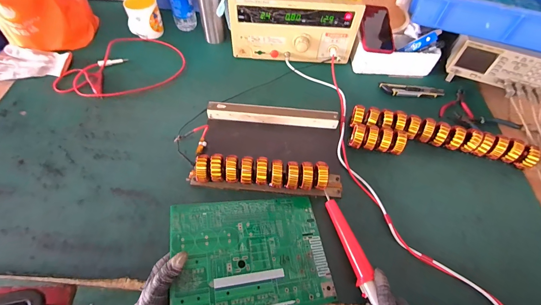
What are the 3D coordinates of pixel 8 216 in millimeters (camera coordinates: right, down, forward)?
(-470, 115, 474)

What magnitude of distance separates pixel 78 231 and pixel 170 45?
555 millimetres

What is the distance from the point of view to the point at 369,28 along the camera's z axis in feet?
3.302

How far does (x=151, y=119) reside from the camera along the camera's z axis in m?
0.612

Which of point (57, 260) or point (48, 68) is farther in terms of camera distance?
point (48, 68)

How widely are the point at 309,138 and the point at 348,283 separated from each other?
295mm

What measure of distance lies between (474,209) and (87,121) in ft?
2.775

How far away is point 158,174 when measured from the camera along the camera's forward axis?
534 millimetres

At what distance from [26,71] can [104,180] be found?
0.414 meters

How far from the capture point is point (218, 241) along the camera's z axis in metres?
0.423

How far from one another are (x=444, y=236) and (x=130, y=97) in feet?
2.469

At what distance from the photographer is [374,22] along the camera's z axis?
3.242 ft

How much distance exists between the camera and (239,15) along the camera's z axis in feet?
2.064

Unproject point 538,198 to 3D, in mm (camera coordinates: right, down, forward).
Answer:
(551, 95, 543)

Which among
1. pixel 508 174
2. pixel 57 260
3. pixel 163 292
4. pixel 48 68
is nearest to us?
pixel 163 292

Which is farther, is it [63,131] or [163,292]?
[63,131]

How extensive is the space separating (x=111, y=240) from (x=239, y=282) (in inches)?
9.61

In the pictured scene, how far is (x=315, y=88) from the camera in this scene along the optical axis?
670 millimetres

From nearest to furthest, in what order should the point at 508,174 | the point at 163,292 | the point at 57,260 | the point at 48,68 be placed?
the point at 163,292 → the point at 57,260 → the point at 508,174 → the point at 48,68

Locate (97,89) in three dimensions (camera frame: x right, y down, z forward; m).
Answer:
(-0.414, -0.150, 0.633)

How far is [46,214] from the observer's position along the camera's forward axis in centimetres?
48.1

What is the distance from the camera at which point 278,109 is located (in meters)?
0.590

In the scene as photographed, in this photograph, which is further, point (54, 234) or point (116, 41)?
point (116, 41)
